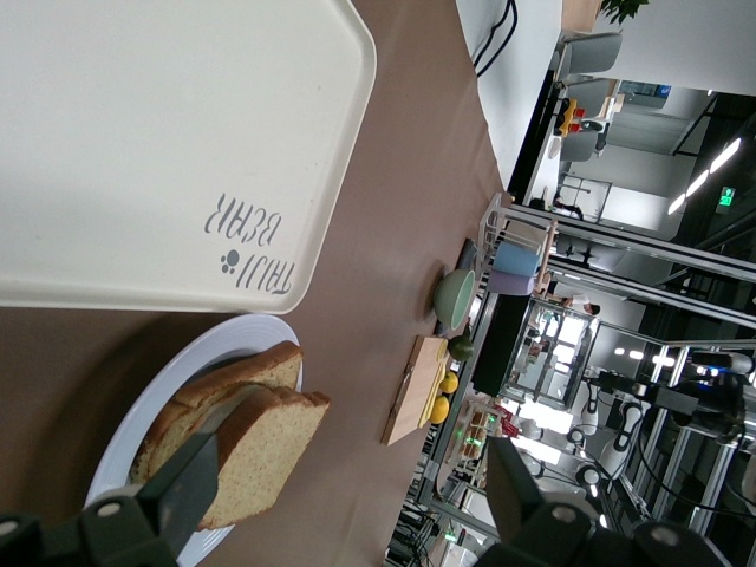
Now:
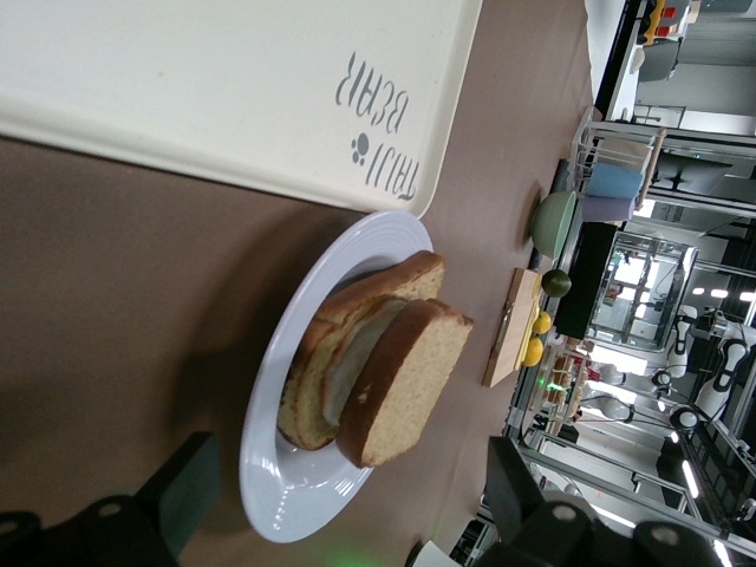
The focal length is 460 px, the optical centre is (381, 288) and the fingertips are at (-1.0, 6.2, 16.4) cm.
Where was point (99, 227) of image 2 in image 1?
out of view
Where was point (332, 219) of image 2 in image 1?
[199, 319]
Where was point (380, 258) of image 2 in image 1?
[242, 350]
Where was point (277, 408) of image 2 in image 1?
[127, 478]
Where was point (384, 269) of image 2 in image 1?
[248, 357]
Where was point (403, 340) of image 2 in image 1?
[239, 426]
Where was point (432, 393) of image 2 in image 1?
[284, 463]
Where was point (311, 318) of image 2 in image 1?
[165, 403]
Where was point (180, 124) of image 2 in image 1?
[52, 271]
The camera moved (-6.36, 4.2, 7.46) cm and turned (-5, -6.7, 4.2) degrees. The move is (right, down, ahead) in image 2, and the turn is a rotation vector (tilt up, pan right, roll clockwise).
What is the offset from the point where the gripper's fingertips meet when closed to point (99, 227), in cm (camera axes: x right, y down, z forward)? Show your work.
Same point in image 1: out of view, so can't triangulate
Depth by eye ≈ 15.7 cm
Right of the camera = (x - centre x) · depth / focal length = (99 - 381) · 15.7 / 460 = -9.6 cm
Down from the camera = (y - centre y) · depth / focal length = (227 - 288) · 15.7 / 460 = -2.1 cm
Offset = (right, down, depth) - fingertips = (-9.6, -2.1, 15.7) - (-1.0, 6.2, 16.4) = (-8.6, -8.3, -0.7) cm
Would closing now pinch that exact spot? no
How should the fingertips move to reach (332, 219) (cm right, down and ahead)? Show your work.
Same point in image 1: (199, 319)
Lens distortion: small
Without the rotation = (199, 319) rotated by (5, 6.7, -4.2) degrees = (260, 289)
Disparity in x = 260 - 332 = -72 px
Pixels from centre = 260 - 381 = -121 px
Depth = (focal length · move right - pixels from centre · move ahead) / disparity = (460 · (-6.36) - (-121) · 7.46) / (-72) = (-2925.6 - (-902.66)) / (-72) = -2022.94 / (-72) = 28.1 cm
Right of the camera = (x - centre x) · depth / focal length = (332 - 381) · 28.1 / 460 = -3.0 cm
Down from the camera = (y - centre y) · depth / focal length = (219 - 288) · 28.1 / 460 = -4.2 cm
Offset = (right, down, depth) - fingertips = (-3.0, -4.2, 28.1) - (-1.0, 6.2, 16.4) = (-2.0, -10.4, 11.7) cm
Would closing now pinch that exact spot? no
